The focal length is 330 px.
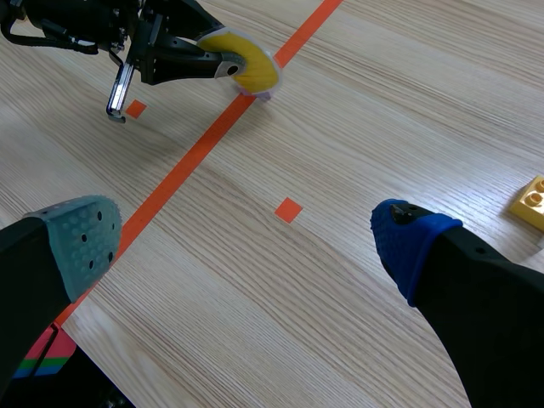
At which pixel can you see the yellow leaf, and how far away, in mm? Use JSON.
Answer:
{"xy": [248, 66], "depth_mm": 303}

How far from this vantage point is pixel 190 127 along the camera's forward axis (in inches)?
14.27

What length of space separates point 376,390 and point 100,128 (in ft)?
1.252

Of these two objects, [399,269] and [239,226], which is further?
[239,226]

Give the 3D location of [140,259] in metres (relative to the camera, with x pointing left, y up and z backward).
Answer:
(0.129, -0.054, -0.314)

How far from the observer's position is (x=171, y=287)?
30.1 centimetres

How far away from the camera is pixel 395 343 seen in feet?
0.862

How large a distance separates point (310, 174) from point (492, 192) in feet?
0.542

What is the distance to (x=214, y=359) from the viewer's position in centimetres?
27.5

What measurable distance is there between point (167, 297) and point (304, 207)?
150 millimetres

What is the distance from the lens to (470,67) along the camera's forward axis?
34.7 centimetres

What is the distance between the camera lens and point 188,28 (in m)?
0.278

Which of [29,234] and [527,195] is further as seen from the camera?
[527,195]

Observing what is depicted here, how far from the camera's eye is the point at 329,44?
382mm

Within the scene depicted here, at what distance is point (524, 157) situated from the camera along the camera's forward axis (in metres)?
0.305

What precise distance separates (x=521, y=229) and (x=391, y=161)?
0.408ft

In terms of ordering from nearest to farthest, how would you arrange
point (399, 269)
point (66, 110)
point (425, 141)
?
point (399, 269) → point (425, 141) → point (66, 110)

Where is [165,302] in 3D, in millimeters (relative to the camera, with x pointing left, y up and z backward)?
(100, -90, -297)
